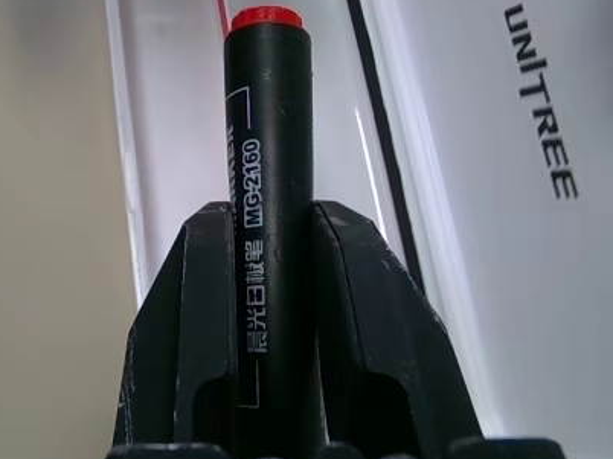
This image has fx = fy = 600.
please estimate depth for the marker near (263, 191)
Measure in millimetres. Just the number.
115
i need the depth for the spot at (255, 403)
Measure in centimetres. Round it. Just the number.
11
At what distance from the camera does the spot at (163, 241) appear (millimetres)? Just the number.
185
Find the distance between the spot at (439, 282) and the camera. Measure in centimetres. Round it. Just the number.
19
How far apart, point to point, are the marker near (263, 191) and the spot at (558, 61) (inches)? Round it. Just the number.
3
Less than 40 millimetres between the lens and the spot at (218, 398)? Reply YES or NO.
NO
